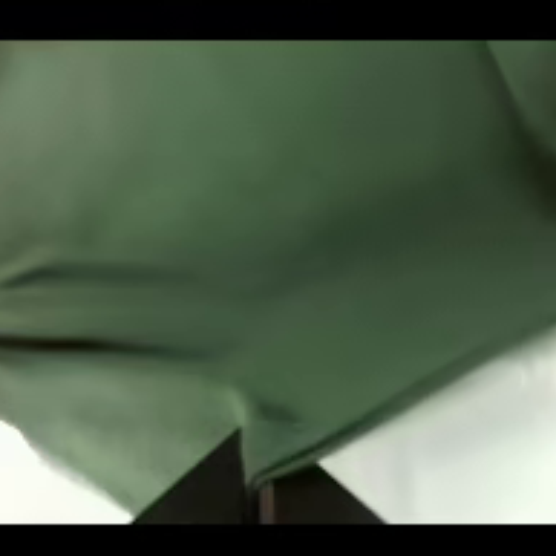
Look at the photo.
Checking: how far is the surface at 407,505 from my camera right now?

The depth at the surface at 407,505 is 12 in.

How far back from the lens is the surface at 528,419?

Seen from the camera, the surface at 528,419 lies at a depth of 10 in.

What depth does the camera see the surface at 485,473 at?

Seen from the camera, the surface at 485,473 lies at a depth of 11 in.

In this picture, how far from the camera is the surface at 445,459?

The distance from the camera to the surface at 445,459 is 11 in.

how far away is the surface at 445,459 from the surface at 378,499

Taking depth into account, the surface at 378,499 and the surface at 445,459 are 2 in apart.

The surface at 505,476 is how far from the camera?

The surface at 505,476 appears at a camera distance of 11 in.

